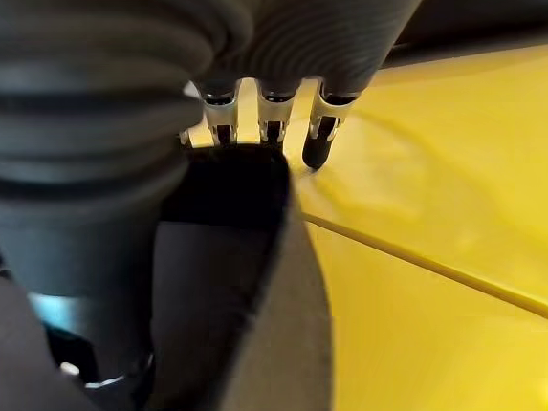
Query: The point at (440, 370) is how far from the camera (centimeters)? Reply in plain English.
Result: I'd estimate 11.1 cm.
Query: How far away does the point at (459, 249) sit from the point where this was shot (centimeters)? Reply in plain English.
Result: Roughly 12.9 cm.
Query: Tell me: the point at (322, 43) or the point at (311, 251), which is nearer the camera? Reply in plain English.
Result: The point at (322, 43) sits closer.
